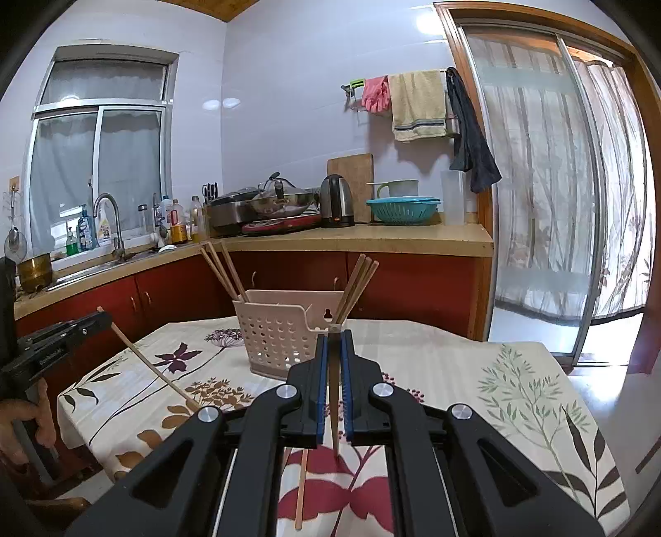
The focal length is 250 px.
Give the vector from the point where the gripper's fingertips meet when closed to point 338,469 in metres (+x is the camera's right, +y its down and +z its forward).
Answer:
(0.005, 0.185, 0.103)

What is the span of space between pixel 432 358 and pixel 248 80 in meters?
2.008

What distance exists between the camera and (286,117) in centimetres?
130.4

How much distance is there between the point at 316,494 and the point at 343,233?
0.751 meters

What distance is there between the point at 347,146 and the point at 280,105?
1.919 feet

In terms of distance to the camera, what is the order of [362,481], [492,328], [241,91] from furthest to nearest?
[241,91] → [492,328] → [362,481]

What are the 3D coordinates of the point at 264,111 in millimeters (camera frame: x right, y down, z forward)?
(-457, -1100, 1365)

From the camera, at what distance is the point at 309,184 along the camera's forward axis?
1357 millimetres

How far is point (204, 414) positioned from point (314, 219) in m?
1.078

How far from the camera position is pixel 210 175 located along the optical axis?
5.292 feet

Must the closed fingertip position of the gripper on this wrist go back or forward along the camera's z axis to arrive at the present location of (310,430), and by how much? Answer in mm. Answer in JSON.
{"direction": "back", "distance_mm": 62}

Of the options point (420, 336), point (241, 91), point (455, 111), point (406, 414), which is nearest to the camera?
point (406, 414)

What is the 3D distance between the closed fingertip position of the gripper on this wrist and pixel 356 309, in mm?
643

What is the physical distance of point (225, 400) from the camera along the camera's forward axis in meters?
0.357

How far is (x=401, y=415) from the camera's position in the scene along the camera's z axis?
67 mm

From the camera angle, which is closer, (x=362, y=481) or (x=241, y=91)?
(x=362, y=481)

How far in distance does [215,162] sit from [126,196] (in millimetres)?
731

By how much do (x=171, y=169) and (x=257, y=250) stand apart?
3.647ft

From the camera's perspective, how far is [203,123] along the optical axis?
1.460 metres

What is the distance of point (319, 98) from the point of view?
3.836ft

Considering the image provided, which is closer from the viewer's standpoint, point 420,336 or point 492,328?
point 420,336

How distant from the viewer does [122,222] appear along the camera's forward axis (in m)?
1.227

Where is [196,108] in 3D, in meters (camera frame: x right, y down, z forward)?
(-1.022, -1.273, 1.366)

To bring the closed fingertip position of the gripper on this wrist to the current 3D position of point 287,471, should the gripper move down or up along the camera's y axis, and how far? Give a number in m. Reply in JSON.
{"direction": "down", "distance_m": 0.190}

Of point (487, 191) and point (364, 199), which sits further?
point (364, 199)

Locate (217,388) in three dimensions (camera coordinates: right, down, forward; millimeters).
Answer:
(-206, 196, 387)

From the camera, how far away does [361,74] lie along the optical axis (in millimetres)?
1016
